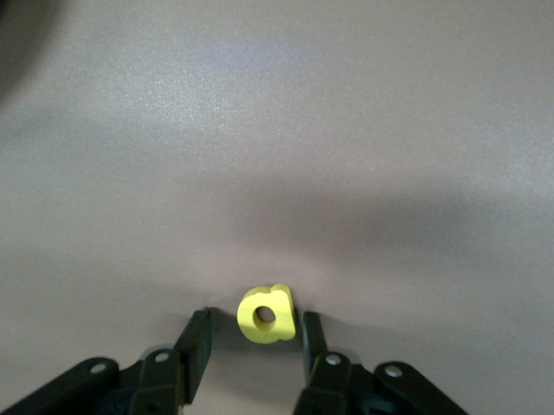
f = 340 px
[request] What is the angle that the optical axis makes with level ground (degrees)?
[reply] 80
